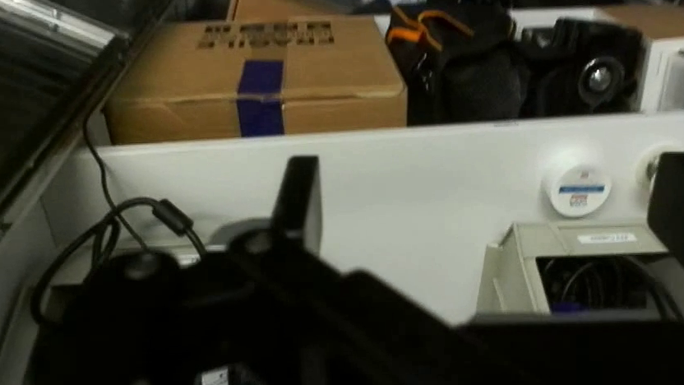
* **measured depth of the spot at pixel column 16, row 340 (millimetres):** 570
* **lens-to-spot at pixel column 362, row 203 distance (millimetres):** 655
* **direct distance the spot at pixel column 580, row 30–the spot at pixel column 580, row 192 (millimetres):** 243
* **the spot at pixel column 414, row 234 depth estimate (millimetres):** 677
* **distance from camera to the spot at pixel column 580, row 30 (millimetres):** 753
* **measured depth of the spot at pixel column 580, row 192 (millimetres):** 641
